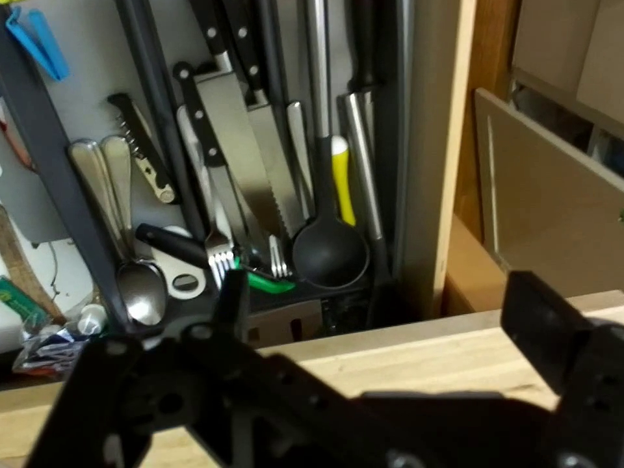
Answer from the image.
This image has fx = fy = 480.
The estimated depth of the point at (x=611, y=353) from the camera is 4.3in.
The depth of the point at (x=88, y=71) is 16.5in.
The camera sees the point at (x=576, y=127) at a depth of 44.7in.
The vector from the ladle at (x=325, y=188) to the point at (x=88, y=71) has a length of 9.9in.
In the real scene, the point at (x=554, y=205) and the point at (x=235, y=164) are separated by 32.9in, point to point.
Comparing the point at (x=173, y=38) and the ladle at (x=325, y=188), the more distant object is the ladle at (x=325, y=188).
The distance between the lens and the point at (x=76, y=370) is 3.8in.
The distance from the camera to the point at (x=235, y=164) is 18.9in.
